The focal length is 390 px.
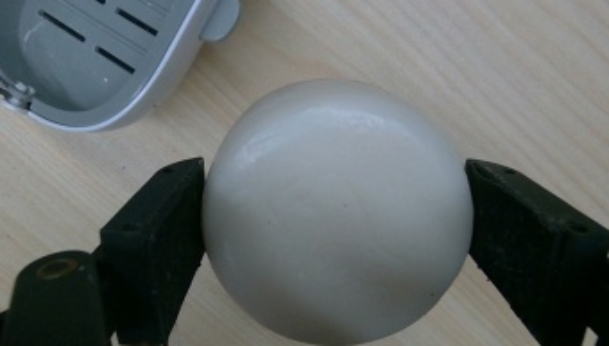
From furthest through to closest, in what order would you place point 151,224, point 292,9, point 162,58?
point 292,9
point 162,58
point 151,224

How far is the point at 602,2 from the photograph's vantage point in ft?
0.585

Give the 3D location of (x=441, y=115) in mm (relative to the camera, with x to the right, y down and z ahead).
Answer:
(65, -27, 184)

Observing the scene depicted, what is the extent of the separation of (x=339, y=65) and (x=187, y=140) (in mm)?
79

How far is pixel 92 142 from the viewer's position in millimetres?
181

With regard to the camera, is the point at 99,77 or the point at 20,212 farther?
the point at 20,212

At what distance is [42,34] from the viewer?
0.150m

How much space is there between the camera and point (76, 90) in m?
0.146

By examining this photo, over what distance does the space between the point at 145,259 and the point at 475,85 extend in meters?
0.169

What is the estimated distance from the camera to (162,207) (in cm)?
7.1

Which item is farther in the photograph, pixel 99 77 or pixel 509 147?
pixel 509 147

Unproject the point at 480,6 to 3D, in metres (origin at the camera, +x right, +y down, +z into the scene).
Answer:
(0.082, -0.077, 0.178)

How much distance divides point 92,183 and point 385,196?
0.159 m

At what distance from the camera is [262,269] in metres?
0.080

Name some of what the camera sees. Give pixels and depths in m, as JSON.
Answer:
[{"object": "dish", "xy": [102, 29], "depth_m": 0.145}, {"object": "round cream-white soap bar", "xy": [337, 208], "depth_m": 0.076}]

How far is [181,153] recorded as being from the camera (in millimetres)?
183

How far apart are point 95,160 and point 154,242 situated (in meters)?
0.140

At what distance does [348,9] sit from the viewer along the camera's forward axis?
0.577 feet
